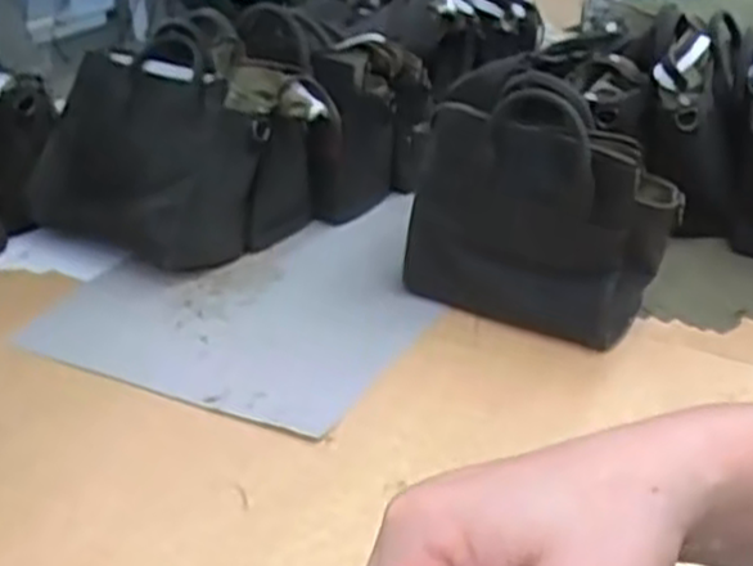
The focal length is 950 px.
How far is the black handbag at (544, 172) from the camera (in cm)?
95.1
